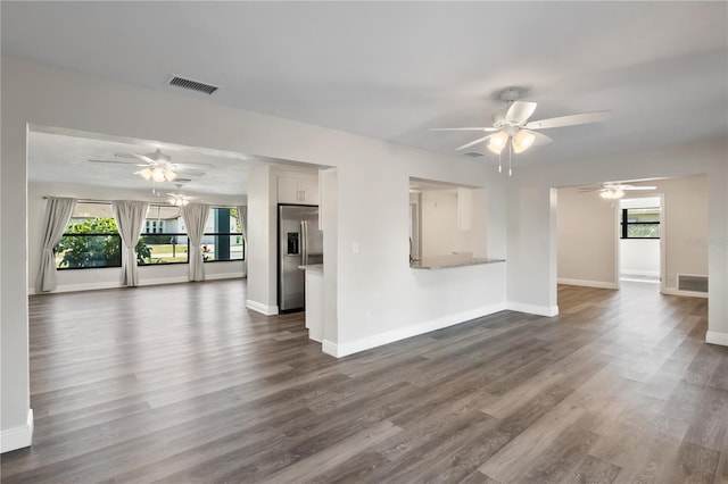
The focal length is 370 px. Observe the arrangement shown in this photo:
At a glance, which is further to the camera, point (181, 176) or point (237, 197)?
point (237, 197)

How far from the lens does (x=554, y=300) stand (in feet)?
19.8

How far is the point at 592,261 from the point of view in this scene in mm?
9094

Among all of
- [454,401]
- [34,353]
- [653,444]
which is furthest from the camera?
[34,353]

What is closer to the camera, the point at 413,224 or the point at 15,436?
the point at 15,436

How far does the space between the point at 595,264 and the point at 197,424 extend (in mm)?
9437

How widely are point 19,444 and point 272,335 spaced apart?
2.78m

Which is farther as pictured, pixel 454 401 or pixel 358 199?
pixel 358 199

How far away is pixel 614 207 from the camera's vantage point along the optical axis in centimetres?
867

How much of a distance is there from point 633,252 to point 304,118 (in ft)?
38.2

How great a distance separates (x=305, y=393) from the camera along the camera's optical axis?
10.3 ft

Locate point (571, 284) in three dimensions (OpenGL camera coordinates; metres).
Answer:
(5.29, -1.09, -9.32)

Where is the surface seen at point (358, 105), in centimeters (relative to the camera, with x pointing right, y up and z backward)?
(-5, 122, -326)

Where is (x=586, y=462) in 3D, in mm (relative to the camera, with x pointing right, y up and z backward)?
(1326, -1319, -2182)

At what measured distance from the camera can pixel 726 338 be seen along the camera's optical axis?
4.36m

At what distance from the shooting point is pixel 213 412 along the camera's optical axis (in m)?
2.82

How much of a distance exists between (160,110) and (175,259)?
879cm

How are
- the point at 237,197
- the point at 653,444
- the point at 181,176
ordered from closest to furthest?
1. the point at 653,444
2. the point at 181,176
3. the point at 237,197

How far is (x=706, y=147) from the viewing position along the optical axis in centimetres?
445

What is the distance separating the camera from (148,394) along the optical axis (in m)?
3.14

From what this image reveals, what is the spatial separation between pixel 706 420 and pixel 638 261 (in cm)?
1018

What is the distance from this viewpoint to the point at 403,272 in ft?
15.5

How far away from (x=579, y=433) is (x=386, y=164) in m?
3.27
